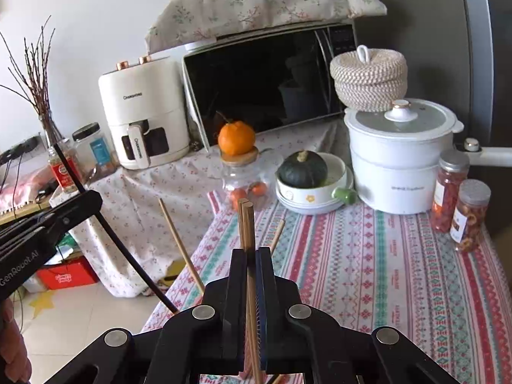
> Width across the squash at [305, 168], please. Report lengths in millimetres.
My estimate is 104 millimetres.
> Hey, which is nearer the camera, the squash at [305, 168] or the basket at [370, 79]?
The basket is nearer.
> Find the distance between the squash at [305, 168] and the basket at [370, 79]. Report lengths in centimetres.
About 22.2 centimetres apart.
